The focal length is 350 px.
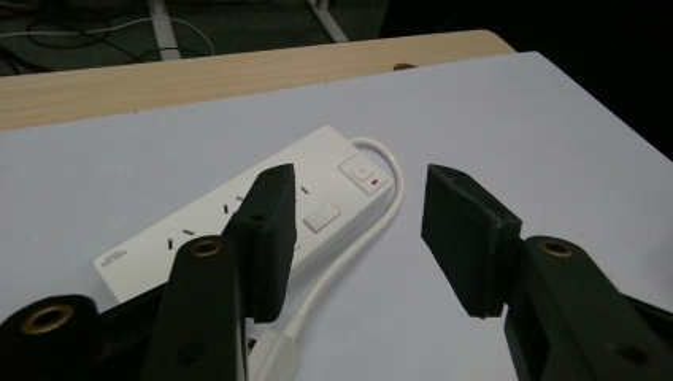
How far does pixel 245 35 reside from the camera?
1.676m

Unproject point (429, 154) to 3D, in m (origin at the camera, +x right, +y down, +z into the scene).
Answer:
(0.097, -0.038, 0.361)

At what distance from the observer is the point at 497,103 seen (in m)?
0.444

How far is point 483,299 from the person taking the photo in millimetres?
81

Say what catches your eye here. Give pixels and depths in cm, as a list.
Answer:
- strip [334,191]: 27.8 cm

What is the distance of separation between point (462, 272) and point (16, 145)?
0.347m

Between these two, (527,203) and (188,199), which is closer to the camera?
(188,199)

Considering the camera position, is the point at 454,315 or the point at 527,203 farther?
the point at 527,203

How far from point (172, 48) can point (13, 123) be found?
54.77 inches

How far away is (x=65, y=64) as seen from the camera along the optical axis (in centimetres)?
136.3

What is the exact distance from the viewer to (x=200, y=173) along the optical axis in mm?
292

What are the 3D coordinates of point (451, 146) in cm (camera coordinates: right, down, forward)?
(12.5, -4.8, 37.6)

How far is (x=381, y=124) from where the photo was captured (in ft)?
1.222

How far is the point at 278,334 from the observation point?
20.0cm

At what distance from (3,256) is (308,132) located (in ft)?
0.809

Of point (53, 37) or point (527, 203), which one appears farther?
point (53, 37)

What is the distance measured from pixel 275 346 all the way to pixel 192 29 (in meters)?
1.779

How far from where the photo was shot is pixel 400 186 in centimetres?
32.1
